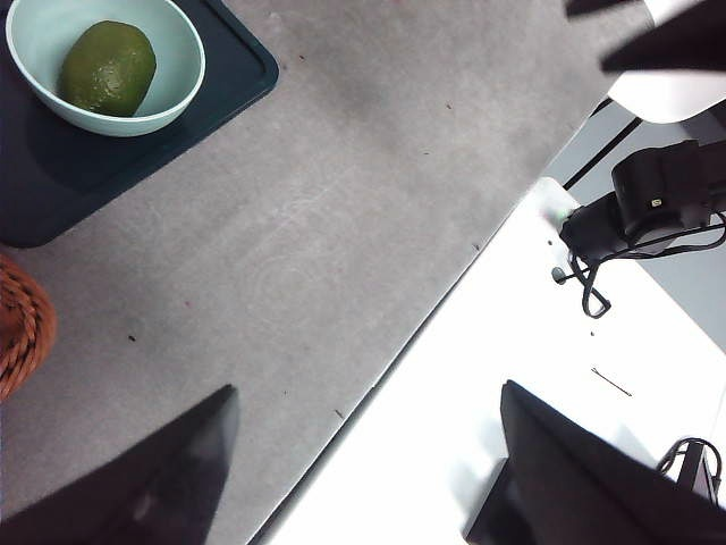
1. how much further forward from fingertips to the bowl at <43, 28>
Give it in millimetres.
285 mm
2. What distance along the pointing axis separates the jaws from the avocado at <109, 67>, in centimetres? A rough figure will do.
28 cm
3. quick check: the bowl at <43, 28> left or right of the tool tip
left
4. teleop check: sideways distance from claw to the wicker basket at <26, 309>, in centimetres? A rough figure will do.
19 cm to the left
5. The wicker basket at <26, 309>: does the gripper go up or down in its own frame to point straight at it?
down
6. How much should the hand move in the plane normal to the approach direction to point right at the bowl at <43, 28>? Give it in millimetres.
226 mm to the left; 105 mm up
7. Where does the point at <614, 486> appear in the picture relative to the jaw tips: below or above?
below
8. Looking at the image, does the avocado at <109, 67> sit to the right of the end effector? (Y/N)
N
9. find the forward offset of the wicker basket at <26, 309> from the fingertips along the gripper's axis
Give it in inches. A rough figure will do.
6 in
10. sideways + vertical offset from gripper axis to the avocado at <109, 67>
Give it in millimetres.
180 mm to the left; 79 mm up
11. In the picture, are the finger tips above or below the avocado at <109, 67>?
below
